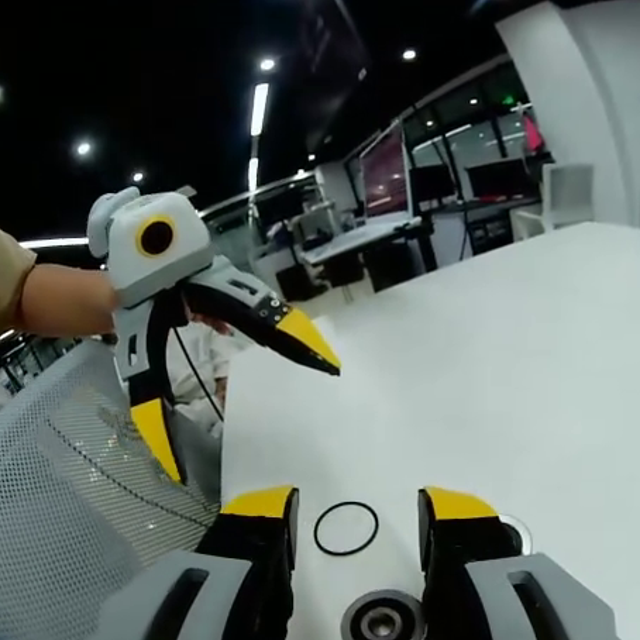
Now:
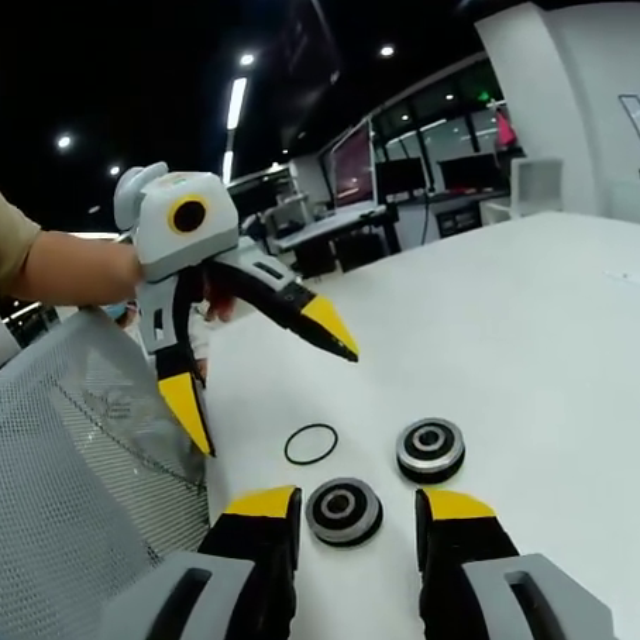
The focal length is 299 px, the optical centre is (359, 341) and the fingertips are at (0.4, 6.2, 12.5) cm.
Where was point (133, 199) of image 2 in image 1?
[104, 225]
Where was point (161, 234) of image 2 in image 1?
[131, 258]
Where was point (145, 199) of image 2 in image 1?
[114, 224]
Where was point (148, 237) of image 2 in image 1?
[119, 262]
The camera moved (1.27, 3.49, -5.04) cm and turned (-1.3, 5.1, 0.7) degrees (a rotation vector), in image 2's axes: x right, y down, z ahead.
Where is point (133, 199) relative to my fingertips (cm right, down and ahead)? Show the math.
Match in image 1: (104, 225)
Lens distortion: large, but it mostly cancels out here
With the camera's turn undone = (104, 225) rotated by (1.3, -5.1, -0.7) degrees = (50, 210)
Shift in x = 50 - 133 = -83 px
Pixels from centre = 50 - 359 = -309 px
Depth = (focal length · move right - pixels from centre · move ahead) / shift = (299 · 1.27 - (-309) · (-5.04)) / (-83) = (379.73 - 1557.36) / (-83) = -1177.63 / (-83) = 14.2 cm
Right of the camera ≈ -15.3 cm
Down from the camera ≈ -9.6 cm
Offset = (right, down, depth) - fingertips = (-15.3, -9.6, 14.2) - (0.4, 6.2, 12.5) = (-15.7, -15.8, 1.7) cm
Is that point where the fingertips would close? no
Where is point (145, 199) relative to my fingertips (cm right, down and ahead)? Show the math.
Match in image 1: (114, 224)
Lens distortion: large, but it mostly cancels out here
With the camera's turn undone = (114, 224) rotated by (1.3, -5.1, -0.7) degrees = (61, 209)
Shift in x = 61 - 145 = -84 px
Pixels from centre = 61 - 359 = -298 px
Depth = (focal length · move right - pixels from centre · move ahead) / shift = (299 · 1.27 - (-298) · (-5.04)) / (-84) = (379.73 - 1501.92) / (-84) = -1122.19 / (-84) = 13.4 cm
Right of the camera ≈ -13.2 cm
Down from the camera ≈ -8.8 cm
Offset = (right, down, depth) - fingertips = (-13.2, -8.8, 13.4) - (0.4, 6.2, 12.5) = (-13.6, -15.0, 0.9) cm
Is that point where the fingertips would close? no
